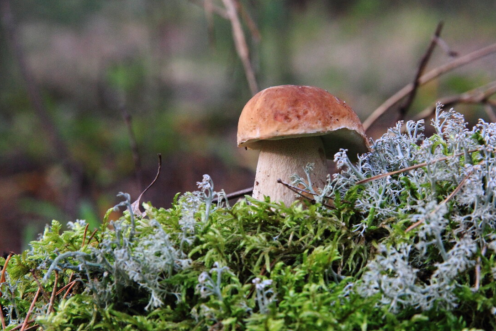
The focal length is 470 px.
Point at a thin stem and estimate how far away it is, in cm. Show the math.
Position in the image: (441, 203)
Edges: (406, 232), (470, 175)
Size in the image = sqrt((470 - 406)^2 + (232 - 175)^2) = 86 px
Real size: about 3.9 cm
Distance = focal length * real size / size in the image = 470 * 3.9 / 86 = 21.3 cm
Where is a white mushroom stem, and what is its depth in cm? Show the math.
Position in the image: (288, 165)
Edges: (253, 187), (323, 145)
Size in the image = sqrt((323 - 253)^2 + (187 - 145)^2) = 82 px
Real size: about 4.9 cm
Distance = focal length * real size / size in the image = 470 * 4.9 / 82 = 28.1 cm
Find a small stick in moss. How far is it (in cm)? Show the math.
Position in the image: (411, 168)
Edges: (354, 183), (478, 149)
Size in the image = sqrt((478 - 354)^2 + (183 - 149)^2) = 129 px
Real size: about 6.5 cm
Distance = focal length * real size / size in the image = 470 * 6.5 / 129 = 23.7 cm
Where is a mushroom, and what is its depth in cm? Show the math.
Position in the image: (296, 135)
Edges: (239, 146), (354, 112)
Size in the image = sqrt((354 - 239)^2 + (146 - 112)^2) = 120 px
Real size: about 6.9 cm
Distance = focal length * real size / size in the image = 470 * 6.9 / 120 = 27.0 cm
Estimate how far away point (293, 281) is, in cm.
20.7
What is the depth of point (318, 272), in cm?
21.0
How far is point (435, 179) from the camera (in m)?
0.22
